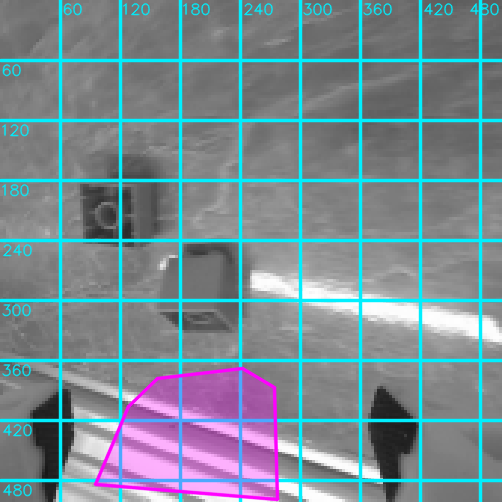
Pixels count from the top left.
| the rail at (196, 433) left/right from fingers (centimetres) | left: 1.5 |
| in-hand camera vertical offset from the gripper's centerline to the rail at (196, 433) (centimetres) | down: 14.1 |
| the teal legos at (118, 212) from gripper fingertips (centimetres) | 12.6 |
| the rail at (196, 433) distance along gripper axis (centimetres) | 10.8 |
